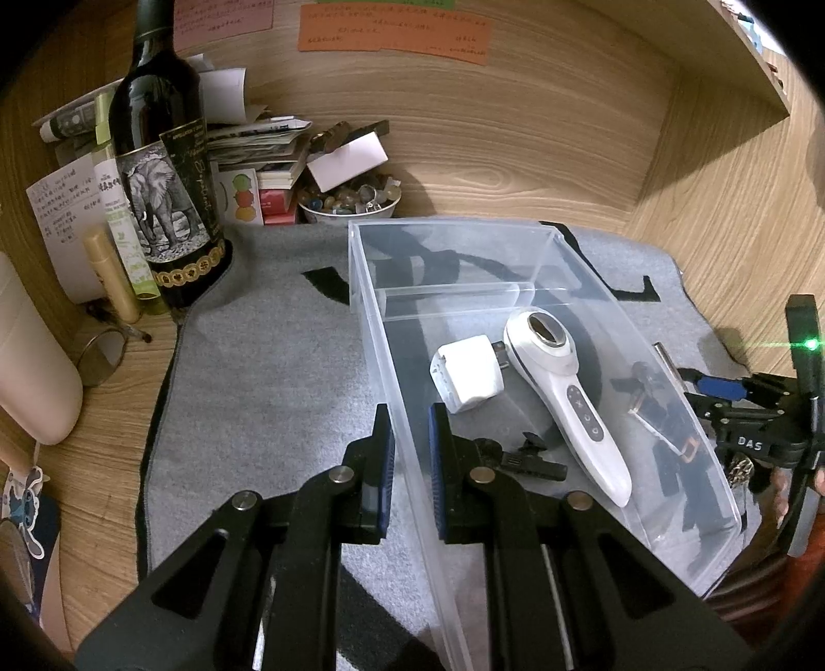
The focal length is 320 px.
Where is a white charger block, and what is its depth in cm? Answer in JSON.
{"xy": [465, 371], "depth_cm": 17.1}
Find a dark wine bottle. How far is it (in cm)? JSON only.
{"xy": [176, 252], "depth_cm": 16.8}
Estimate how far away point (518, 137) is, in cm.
32.9
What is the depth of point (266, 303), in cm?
22.9
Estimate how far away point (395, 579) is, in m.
0.12
